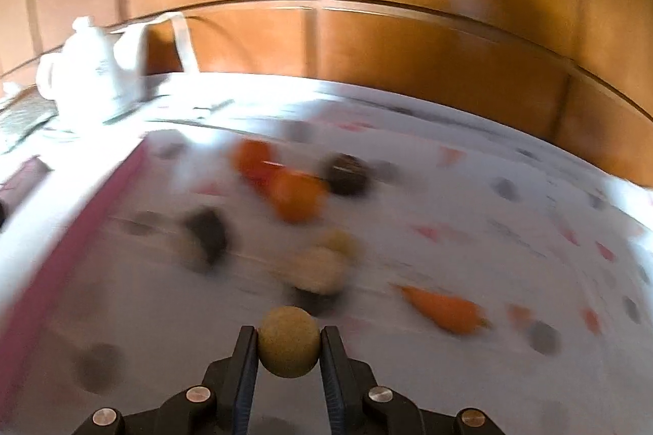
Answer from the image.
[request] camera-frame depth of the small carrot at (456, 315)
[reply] About 15.8 cm from the camera.
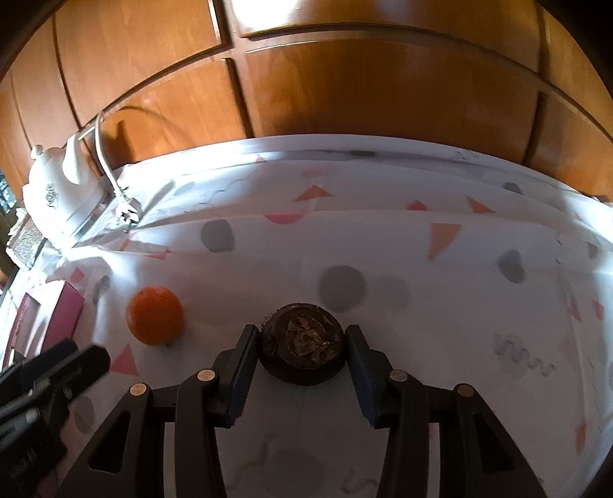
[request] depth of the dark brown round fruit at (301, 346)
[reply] About 10.3 cm from the camera.
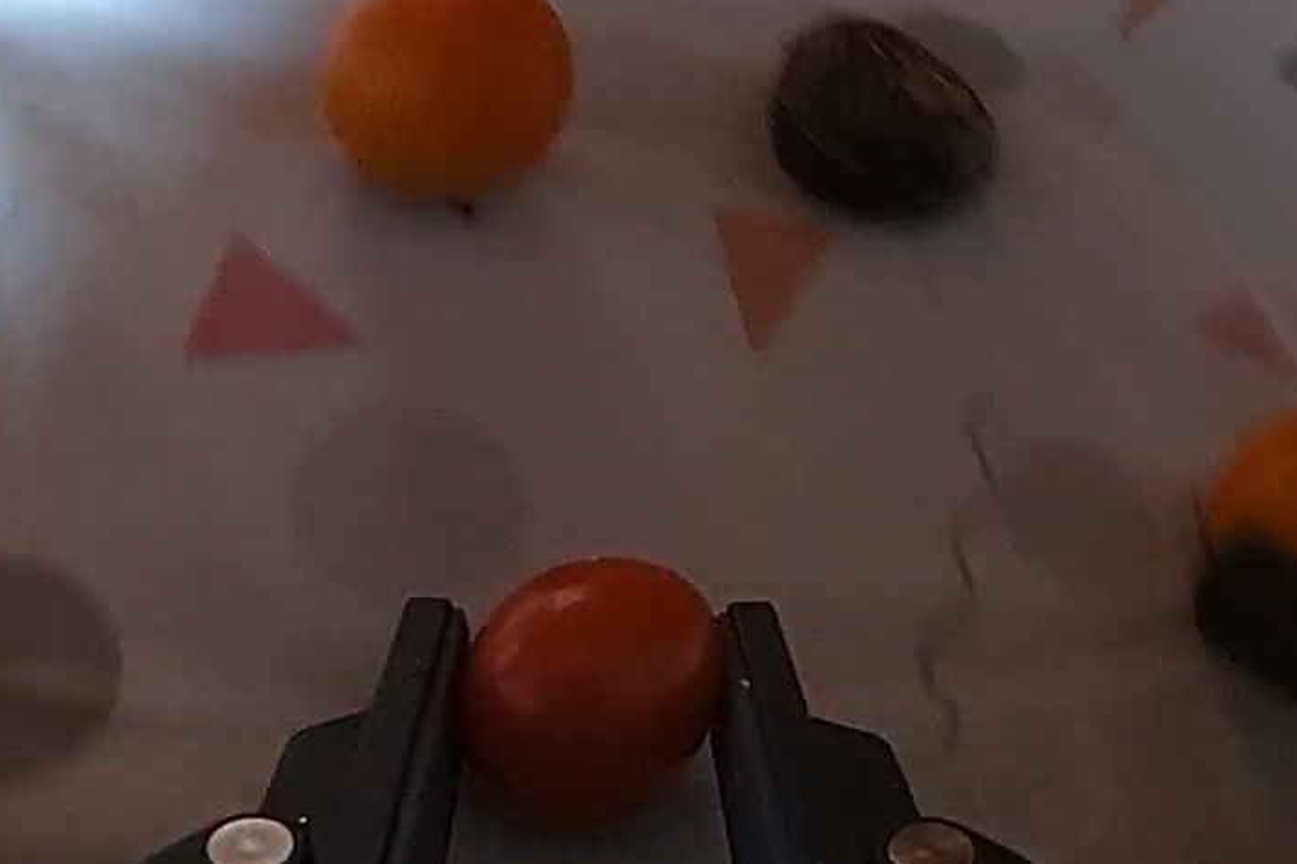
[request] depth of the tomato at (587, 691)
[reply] About 10.1 cm from the camera.
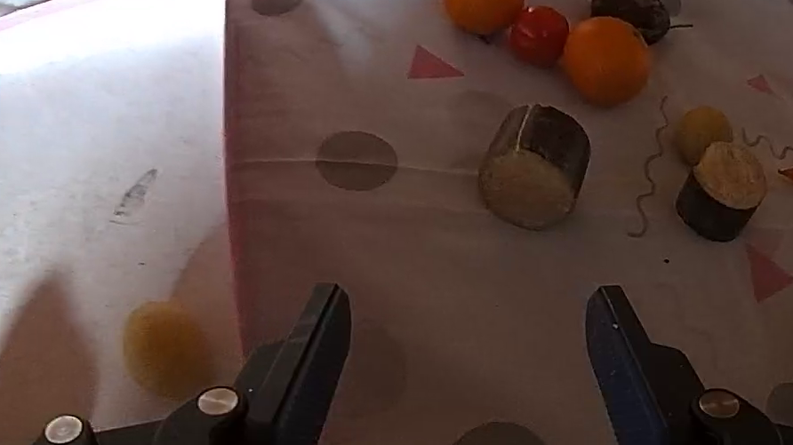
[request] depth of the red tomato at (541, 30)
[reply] About 23.9 cm from the camera.
